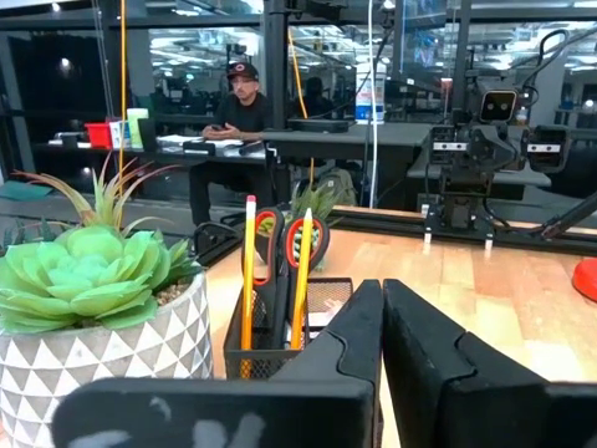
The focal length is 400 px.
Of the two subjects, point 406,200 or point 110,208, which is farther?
point 406,200

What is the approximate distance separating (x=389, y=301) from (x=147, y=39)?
424.9 centimetres

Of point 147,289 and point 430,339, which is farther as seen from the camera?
point 147,289

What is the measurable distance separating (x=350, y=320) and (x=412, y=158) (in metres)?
1.02

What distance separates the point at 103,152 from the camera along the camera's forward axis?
2412 millimetres

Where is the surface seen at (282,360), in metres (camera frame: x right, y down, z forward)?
(-0.009, 0.086, 0.256)

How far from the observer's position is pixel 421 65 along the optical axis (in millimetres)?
1004

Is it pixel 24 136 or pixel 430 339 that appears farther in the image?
pixel 24 136

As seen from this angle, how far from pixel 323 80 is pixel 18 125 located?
3.12 metres

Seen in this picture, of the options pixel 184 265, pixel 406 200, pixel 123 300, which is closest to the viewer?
pixel 123 300

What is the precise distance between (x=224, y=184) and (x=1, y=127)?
2859mm

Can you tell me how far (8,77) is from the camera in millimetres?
4093

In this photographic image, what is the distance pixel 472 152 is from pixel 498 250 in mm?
230

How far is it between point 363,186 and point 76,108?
3.74 metres

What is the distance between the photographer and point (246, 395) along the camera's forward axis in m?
0.04

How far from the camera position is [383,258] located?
64.3cm

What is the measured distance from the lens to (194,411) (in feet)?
0.12

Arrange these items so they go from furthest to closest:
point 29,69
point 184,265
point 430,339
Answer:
point 29,69 → point 184,265 → point 430,339

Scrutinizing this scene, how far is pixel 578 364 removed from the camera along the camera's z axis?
373mm

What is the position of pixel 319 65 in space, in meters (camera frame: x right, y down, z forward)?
(0.165, -1.216, 3.090)

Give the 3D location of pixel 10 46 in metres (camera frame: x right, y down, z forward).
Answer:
(-2.664, -1.651, 4.010)

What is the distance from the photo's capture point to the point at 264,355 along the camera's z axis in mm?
253

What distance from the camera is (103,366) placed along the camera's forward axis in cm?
22.9
